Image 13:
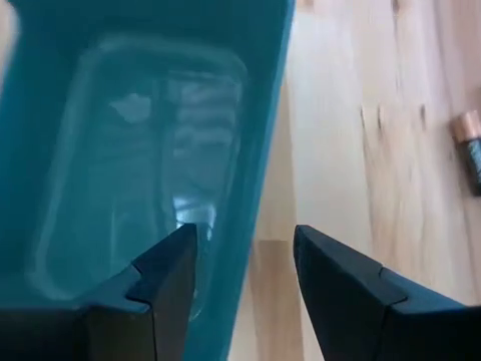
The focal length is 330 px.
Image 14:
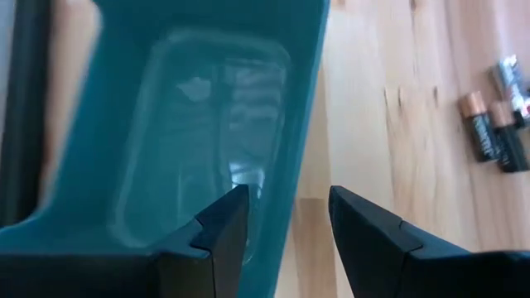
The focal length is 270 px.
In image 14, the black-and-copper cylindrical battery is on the right.
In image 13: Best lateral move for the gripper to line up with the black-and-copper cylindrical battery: right.
